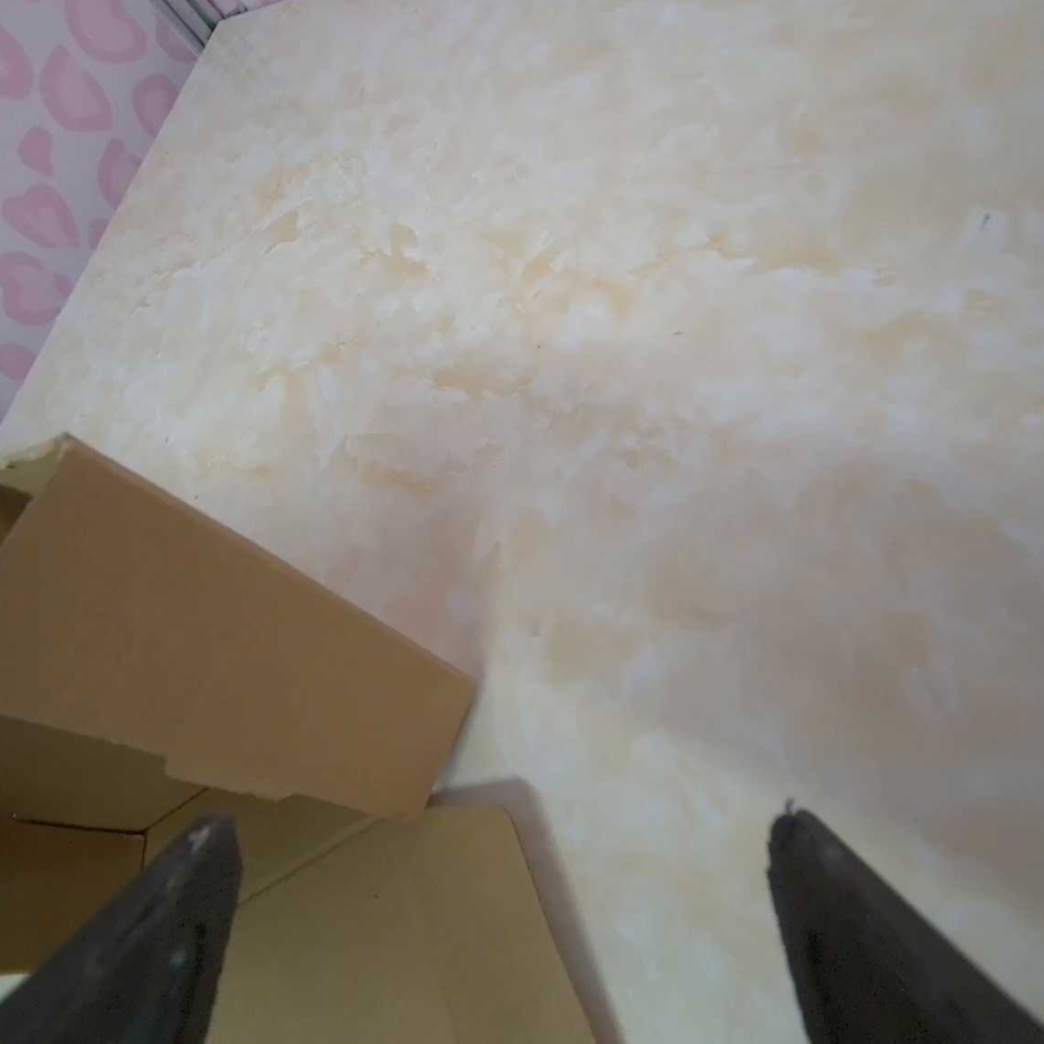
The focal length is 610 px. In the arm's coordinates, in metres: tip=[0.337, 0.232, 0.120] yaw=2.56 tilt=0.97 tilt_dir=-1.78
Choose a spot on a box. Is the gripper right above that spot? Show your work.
Box: pixel (82, 674)
Going straight down, the gripper lands at: (676, 821)
Gap right in the picture ≈ -0.091 m
Gap up in the picture ≈ 0.029 m
Picture right, in the arm's axes = (cos(yaw), sin(yaw)) = (cos(2.56), sin(2.56)) = (-0.836, 0.549)
Picture up, in the arm's axes = (-sin(yaw), cos(yaw)) = (-0.549, -0.836)
Move = gap right × picture right + gap up × picture up = -0.091 × (-0.836, 0.549) + 0.029 × (-0.549, -0.836) = (0.060, -0.074) m
New position = tip + move = (0.337, 0.232) + (0.060, -0.074) = (0.397, 0.158) m
Distance to move = √(0.060² + (-0.074)²) = 0.095 m
Lined up (within 0.02 m)? 0.095 ≥ 0.02, so no
